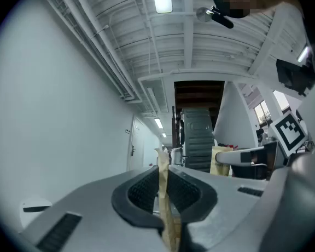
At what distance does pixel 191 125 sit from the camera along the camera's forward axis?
1.254 m

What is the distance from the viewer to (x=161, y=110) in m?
3.041

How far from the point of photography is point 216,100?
1914 millimetres

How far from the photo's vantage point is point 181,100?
2077 millimetres

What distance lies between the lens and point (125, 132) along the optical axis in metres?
2.129

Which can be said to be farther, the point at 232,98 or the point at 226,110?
the point at 226,110

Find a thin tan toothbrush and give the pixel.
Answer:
(164, 206)

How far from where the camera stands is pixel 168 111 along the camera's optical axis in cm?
281.0

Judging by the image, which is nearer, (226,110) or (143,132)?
(226,110)

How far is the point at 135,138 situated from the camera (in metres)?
2.640

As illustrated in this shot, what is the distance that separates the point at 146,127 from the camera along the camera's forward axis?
137.71 inches

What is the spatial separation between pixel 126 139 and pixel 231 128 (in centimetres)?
271.2

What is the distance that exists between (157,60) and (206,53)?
97.9 centimetres

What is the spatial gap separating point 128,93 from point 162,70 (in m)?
0.970

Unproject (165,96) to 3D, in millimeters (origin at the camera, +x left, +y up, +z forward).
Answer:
(-205, 778, 2113)

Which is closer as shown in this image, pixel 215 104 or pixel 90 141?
pixel 90 141

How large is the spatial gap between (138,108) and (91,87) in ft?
5.739

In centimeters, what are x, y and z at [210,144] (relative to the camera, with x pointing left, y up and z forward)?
(-79.6, -27.9, 109.8)
